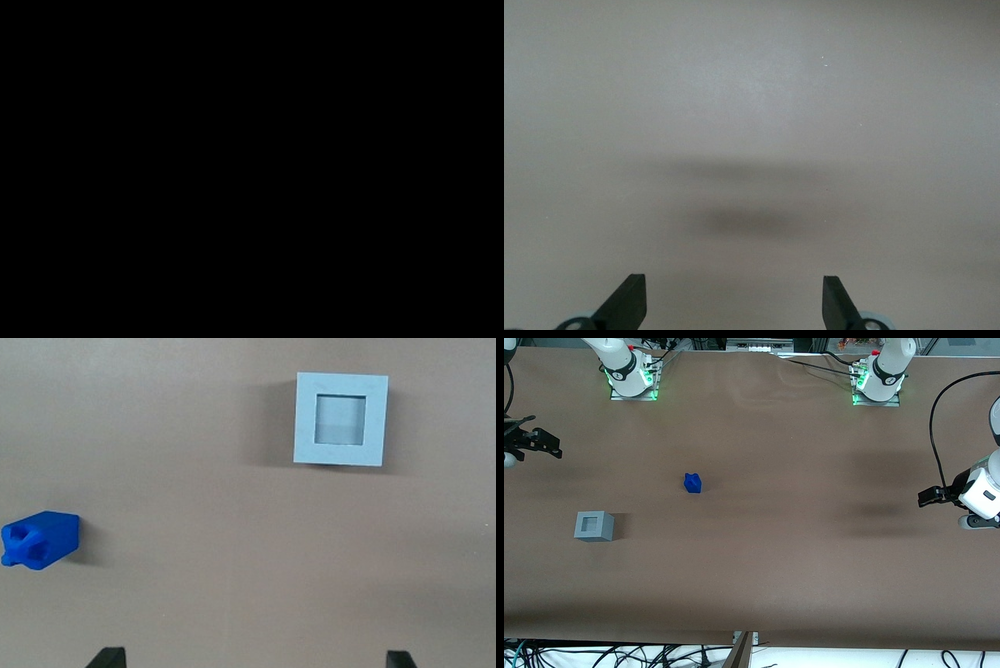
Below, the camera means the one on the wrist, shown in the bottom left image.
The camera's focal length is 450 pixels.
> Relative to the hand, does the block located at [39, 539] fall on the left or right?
Left
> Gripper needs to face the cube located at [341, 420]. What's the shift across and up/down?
Right 2.3 inches, then up 3.7 inches
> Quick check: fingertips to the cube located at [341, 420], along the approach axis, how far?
About 12.6 inches
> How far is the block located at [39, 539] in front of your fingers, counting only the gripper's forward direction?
About 12.5 inches
